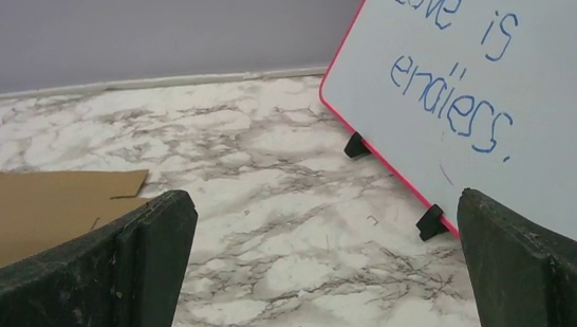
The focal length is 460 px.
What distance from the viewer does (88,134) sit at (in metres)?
0.752

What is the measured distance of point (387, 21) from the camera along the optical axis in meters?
0.563

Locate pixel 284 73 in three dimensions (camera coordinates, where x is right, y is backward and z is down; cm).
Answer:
(-0.4, -77.1, -15.1)

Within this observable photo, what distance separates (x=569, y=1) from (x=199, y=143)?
1.628 ft

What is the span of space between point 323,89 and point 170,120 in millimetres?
250

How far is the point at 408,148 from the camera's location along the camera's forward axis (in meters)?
0.507

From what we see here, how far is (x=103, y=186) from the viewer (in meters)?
0.650

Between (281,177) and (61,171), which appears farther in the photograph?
(61,171)

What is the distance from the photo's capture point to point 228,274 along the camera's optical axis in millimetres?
500

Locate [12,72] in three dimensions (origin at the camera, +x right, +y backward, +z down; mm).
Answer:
(-512, -905, -171)

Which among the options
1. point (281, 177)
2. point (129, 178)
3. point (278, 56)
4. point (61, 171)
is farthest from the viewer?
point (278, 56)

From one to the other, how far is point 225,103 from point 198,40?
0.134 metres

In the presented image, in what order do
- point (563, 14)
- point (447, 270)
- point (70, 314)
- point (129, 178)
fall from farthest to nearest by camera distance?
point (129, 178)
point (447, 270)
point (563, 14)
point (70, 314)

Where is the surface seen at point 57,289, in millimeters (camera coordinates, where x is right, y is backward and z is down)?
(-39, -84, 21)

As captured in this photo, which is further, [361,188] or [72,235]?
[72,235]

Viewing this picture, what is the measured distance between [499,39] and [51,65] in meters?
0.785

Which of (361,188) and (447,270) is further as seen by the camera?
(361,188)

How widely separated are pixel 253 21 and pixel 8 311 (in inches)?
28.26

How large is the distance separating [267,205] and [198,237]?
87mm

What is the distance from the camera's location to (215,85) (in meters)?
0.784

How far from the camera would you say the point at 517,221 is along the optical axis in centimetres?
10.5

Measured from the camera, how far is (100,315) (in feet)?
0.322

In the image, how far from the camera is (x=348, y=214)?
0.522 m
